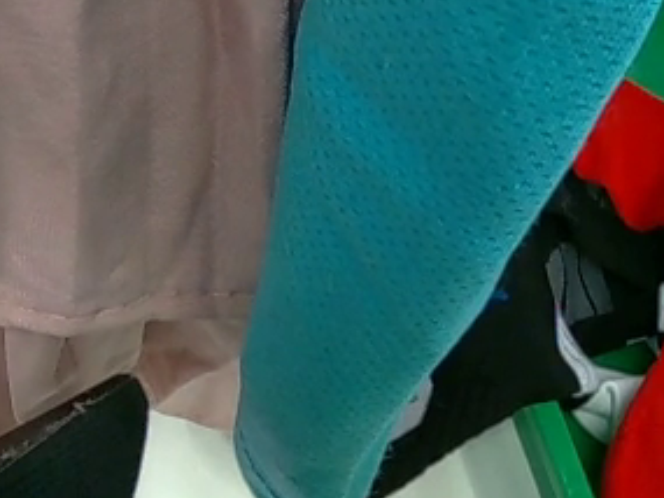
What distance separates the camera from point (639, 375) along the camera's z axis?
434 mm

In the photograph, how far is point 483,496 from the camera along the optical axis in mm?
412

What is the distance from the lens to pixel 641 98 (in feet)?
1.488

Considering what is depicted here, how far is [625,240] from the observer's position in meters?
0.429

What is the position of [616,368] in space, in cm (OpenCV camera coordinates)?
(14.0, 5.9, 43.8)

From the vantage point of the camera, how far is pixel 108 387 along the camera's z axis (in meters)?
0.141

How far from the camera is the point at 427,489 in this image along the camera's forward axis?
41.0 cm

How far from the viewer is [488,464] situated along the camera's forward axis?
1.372ft

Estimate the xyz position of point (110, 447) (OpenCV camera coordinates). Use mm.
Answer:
(-32, 29, 134)

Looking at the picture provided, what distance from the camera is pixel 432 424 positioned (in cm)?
37.1

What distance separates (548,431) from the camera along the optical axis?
36.3cm
